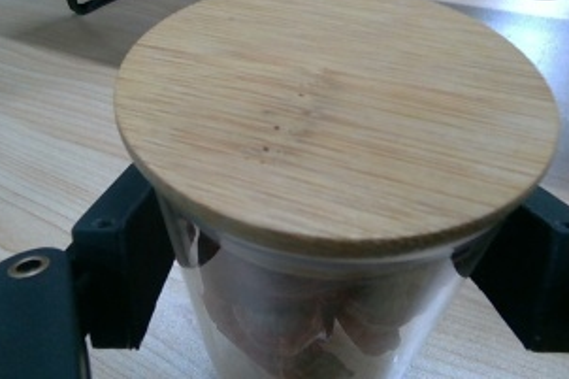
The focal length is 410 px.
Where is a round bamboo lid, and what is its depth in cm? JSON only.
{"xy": [338, 119], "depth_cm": 6.1}
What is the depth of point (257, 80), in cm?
6.7
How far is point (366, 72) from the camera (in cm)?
6.9
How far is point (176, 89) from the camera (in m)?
0.066
